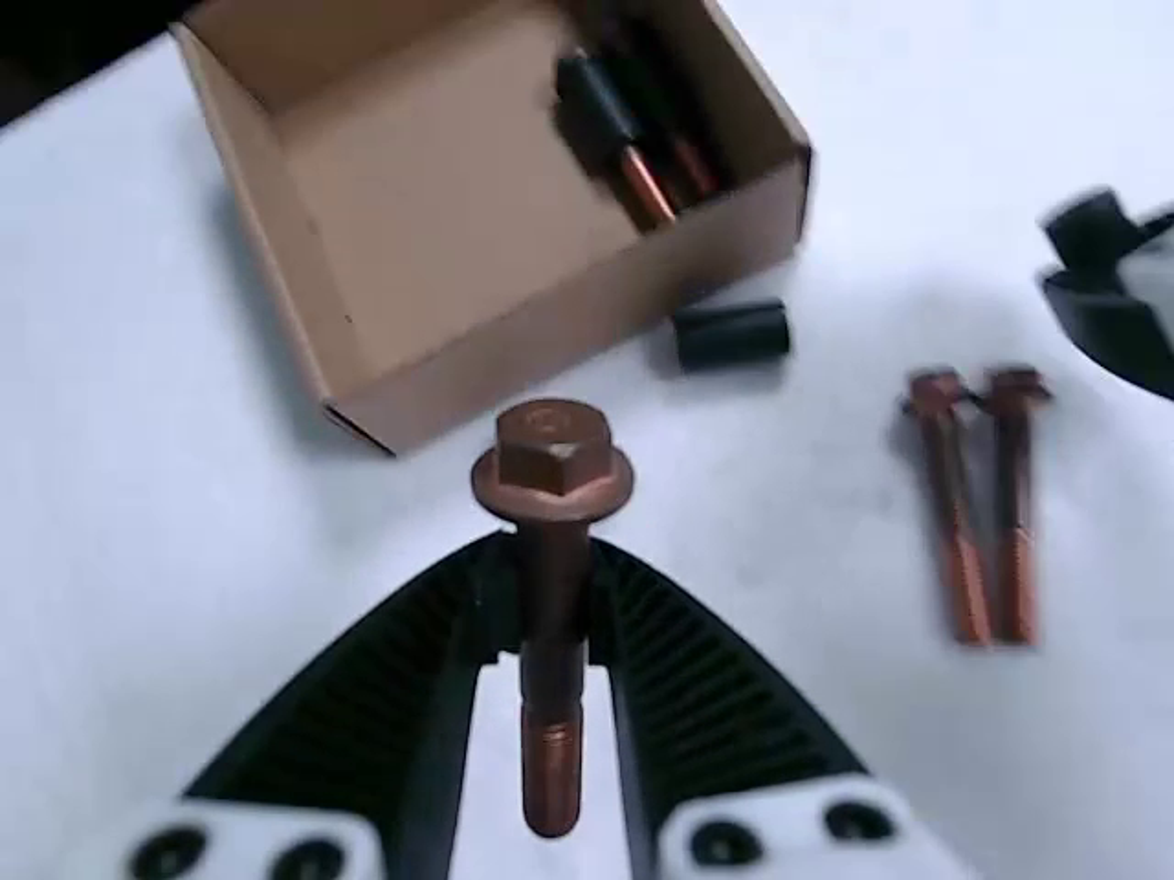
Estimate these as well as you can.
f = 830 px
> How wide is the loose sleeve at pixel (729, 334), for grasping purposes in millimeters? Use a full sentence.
Measured across, the loose sleeve at pixel (729, 334) comes to 19 mm.
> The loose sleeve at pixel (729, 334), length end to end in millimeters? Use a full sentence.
The maximum extent of the loose sleeve at pixel (729, 334) is roughly 36 mm.
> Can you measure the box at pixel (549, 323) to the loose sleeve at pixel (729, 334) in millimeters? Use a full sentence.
Taking depth into account, the box at pixel (549, 323) and the loose sleeve at pixel (729, 334) are 57 mm apart.
